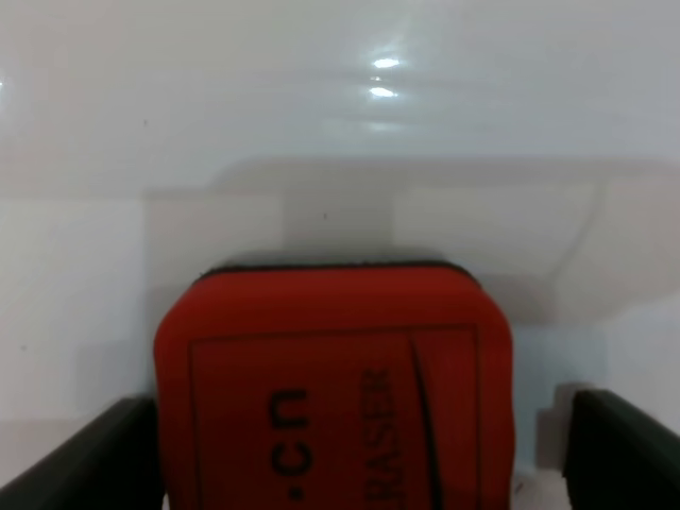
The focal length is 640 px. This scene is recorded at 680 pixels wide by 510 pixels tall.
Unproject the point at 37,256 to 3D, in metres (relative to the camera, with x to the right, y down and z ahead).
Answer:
(-0.052, 0.001, 0.114)

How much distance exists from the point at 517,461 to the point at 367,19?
0.09 metres

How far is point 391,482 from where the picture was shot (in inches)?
3.90

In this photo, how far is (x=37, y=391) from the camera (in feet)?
0.39

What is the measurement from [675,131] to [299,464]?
3.36 inches

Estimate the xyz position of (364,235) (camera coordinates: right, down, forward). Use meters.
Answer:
(0.005, -0.003, 0.116)

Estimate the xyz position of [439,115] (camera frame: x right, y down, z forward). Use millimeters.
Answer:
(17, -24, 112)

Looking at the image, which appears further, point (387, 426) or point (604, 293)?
point (604, 293)

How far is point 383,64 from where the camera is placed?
0.361ft

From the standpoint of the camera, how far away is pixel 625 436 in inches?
3.86

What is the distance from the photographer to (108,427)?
99 mm

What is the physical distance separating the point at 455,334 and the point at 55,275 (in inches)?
2.75

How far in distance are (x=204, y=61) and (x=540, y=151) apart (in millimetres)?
60

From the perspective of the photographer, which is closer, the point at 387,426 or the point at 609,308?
the point at 387,426

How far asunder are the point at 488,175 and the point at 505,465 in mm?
49

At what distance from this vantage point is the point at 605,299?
119 millimetres

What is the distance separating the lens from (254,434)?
0.10 m

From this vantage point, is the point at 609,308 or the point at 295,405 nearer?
the point at 295,405

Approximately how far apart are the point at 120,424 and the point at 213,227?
36 millimetres

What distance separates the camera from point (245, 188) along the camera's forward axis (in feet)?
0.37

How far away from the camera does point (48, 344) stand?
11.7 centimetres
